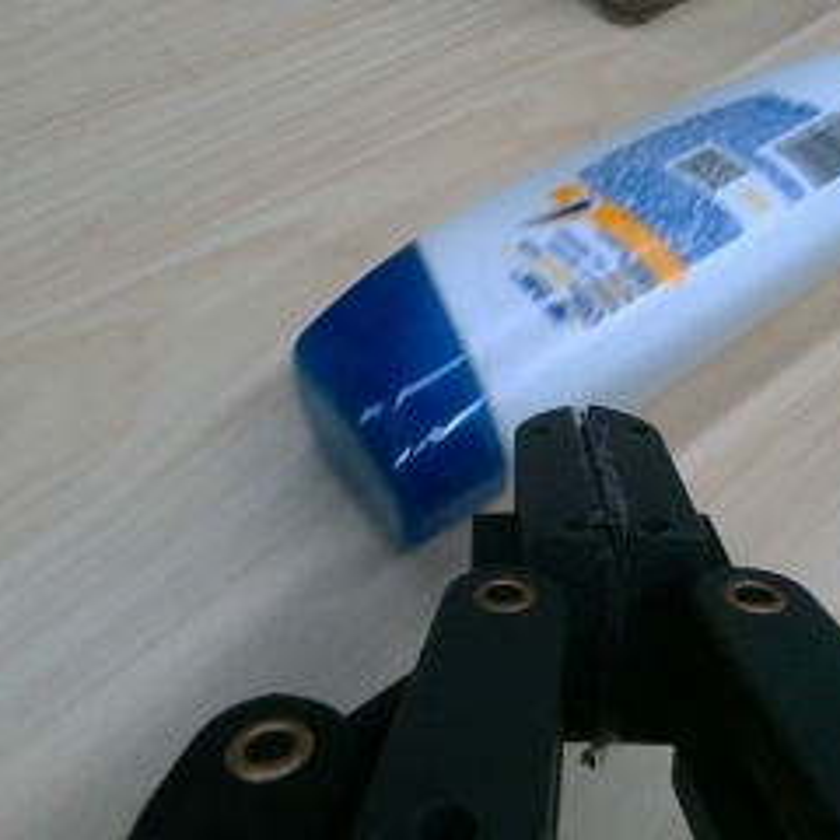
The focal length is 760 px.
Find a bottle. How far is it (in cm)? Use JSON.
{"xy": [600, 274], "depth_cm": 13.9}
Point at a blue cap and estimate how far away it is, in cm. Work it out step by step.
Position in the image: (386, 383)
Edge pixels: (344, 295), (450, 523)
Size in the image = √((450 - 344)² + (523 - 295)²) = 251 px
Physical size ≈ 4.5 cm
Distance from the camera = focal length · physical size / size in the image = 760 · 4.5 / 251 = 13.6 cm
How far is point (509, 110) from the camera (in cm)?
22.2
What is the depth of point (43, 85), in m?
0.205
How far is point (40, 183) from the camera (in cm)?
18.8
